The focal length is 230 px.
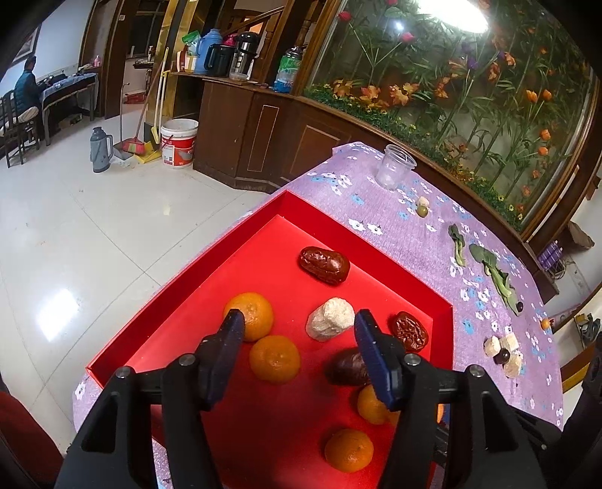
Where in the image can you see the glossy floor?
(58, 312)

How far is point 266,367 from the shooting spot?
126 mm

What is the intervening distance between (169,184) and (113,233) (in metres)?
0.563

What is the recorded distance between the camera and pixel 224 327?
0.097 metres

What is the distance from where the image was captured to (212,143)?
1389 millimetres

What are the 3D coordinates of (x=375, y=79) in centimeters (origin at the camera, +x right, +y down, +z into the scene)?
(42.8, -98.7, 99.4)

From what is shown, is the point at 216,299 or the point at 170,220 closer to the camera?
the point at 216,299

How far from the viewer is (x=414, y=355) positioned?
75 millimetres

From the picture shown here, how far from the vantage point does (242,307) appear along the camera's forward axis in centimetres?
14.3

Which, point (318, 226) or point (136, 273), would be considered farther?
point (136, 273)

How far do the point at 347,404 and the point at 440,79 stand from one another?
58.02 inches

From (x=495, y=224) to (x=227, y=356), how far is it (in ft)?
5.404

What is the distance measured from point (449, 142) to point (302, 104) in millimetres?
910

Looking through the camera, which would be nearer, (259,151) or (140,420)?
(140,420)

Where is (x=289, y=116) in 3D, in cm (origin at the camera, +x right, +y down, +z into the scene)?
(-6.6, -84.5, 125.6)

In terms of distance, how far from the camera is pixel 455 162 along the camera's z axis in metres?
1.086

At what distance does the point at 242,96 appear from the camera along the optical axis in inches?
43.59

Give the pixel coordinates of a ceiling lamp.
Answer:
[456,13]

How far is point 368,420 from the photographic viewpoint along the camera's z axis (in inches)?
5.21
